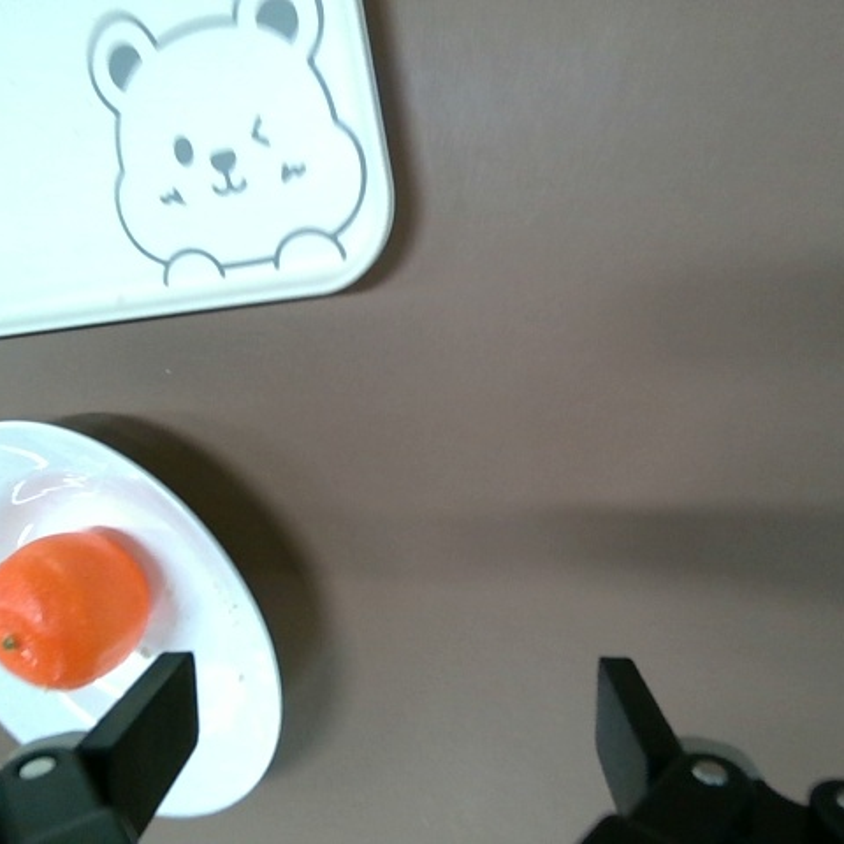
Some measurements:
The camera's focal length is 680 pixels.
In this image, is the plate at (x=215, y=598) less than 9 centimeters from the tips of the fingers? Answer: no
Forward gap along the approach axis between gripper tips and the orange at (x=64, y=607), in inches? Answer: 5.4
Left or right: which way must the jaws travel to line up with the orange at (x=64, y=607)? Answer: left
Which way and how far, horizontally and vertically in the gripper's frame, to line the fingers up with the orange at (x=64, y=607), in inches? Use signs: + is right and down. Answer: [-6.3, 1.5]
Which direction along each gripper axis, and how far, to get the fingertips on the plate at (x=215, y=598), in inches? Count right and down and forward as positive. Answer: [-4.0, 1.8, 6.6]
